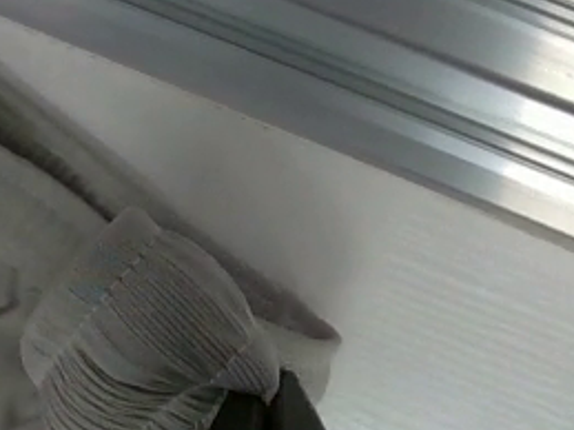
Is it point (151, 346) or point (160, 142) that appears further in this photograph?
point (160, 142)

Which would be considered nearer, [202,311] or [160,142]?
[202,311]

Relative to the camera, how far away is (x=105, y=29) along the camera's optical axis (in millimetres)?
265

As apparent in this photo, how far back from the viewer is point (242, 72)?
263 millimetres

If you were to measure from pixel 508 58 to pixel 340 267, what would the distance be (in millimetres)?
79

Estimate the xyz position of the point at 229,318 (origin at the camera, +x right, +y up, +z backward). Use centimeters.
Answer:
(-1.0, -1.8, -15.3)

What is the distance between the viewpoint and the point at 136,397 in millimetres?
158

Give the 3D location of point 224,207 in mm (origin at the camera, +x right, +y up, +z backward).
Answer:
(-19, 2, -262)

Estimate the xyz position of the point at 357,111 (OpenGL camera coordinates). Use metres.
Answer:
(0.021, 0.031, -0.263)

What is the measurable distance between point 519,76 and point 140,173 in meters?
0.117

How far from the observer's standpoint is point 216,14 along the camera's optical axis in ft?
0.873

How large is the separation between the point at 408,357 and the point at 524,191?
2.36 inches

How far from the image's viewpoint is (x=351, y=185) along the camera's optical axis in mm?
253

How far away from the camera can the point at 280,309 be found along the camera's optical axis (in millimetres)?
261

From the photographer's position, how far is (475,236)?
0.817 ft

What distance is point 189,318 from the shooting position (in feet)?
0.507

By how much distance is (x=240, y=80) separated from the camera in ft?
0.860

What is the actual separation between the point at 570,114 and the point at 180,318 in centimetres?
15.0

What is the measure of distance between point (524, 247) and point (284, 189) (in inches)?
2.79

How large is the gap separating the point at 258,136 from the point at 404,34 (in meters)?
0.053
